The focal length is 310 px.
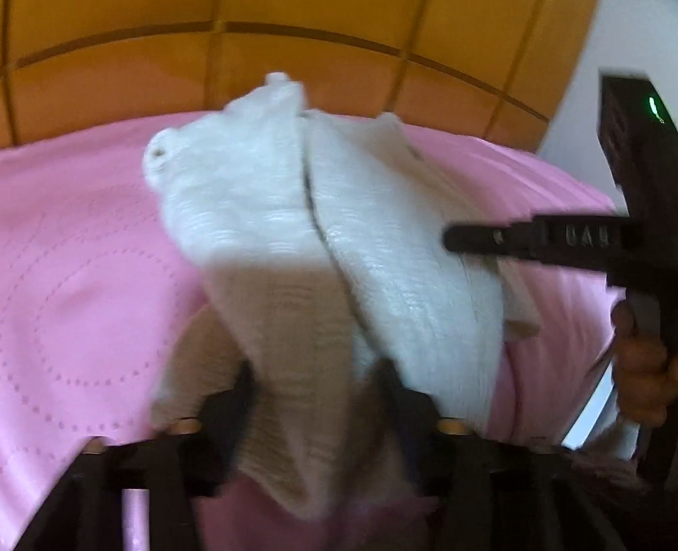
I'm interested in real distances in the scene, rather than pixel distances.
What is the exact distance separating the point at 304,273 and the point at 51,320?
16.9cm

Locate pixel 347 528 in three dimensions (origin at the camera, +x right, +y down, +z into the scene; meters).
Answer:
(0.006, 0.118, 0.111)

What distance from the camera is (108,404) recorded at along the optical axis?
12.0 centimetres

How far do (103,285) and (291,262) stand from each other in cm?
13.1

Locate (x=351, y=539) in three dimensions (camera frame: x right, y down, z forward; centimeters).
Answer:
(0.9, 12.3, 10.8)

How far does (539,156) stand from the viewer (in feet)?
3.165

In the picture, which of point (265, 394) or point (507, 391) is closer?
point (265, 394)

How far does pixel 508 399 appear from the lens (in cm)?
20.8

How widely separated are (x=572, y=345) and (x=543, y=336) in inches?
2.14

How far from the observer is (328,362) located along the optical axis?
0.139m

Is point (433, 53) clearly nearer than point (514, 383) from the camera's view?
No

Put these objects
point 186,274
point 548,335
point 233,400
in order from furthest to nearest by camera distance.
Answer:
1. point 548,335
2. point 186,274
3. point 233,400

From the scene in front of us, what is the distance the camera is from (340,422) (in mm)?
126

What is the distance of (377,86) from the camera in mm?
600

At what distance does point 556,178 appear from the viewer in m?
0.732

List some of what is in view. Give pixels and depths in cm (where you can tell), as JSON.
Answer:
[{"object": "cream knitted sweater", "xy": [319, 235]}, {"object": "pink bedspread", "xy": [45, 276], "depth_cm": 15.2}, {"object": "white wall", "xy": [649, 27]}]

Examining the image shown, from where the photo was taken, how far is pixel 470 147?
0.657 metres

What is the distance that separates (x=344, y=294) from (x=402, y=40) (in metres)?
0.645
